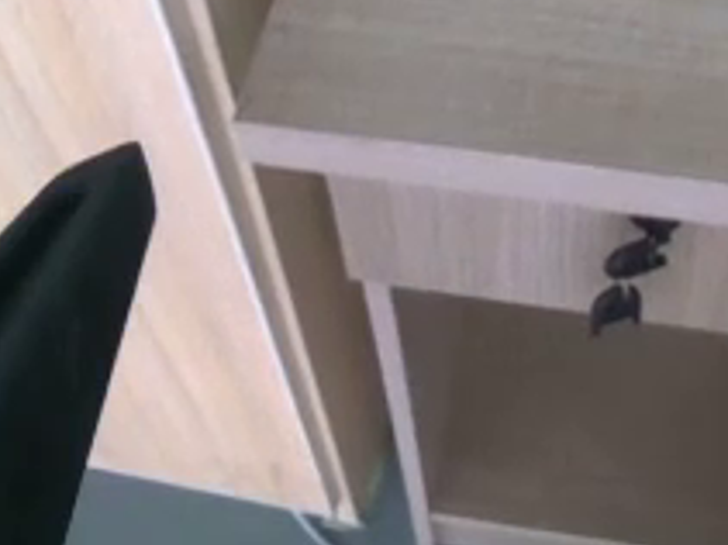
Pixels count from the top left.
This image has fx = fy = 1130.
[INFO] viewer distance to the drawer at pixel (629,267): 18.3in
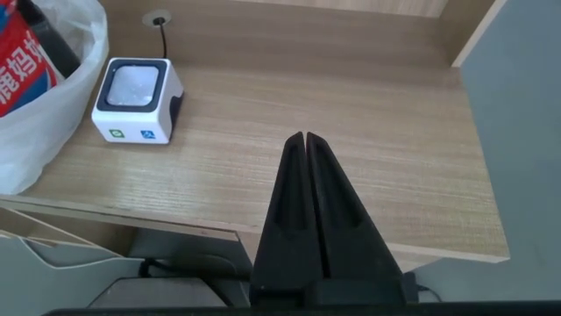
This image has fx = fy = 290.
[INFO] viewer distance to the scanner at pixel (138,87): 16.0in
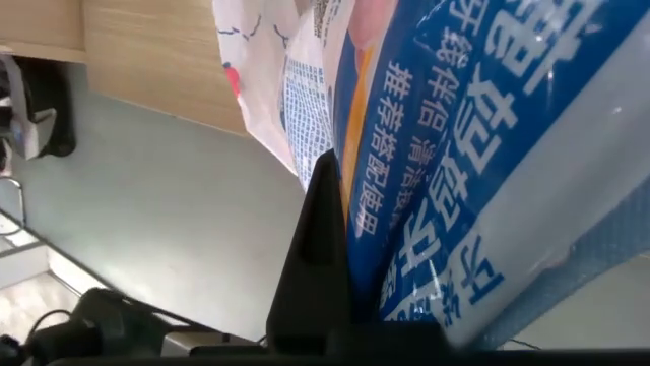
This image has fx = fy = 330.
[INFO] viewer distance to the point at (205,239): 60.8in
